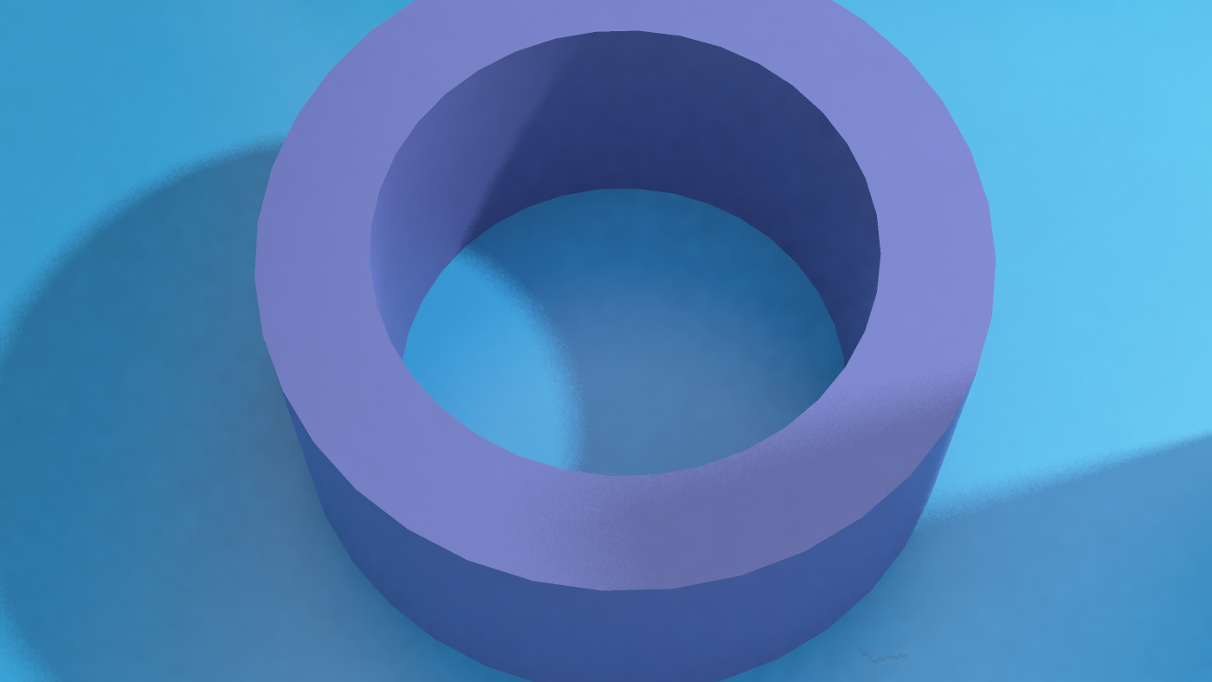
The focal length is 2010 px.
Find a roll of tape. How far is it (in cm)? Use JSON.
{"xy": [647, 117], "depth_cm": 33.8}
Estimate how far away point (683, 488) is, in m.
0.28
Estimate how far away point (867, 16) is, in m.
0.38
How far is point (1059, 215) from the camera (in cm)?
35.7
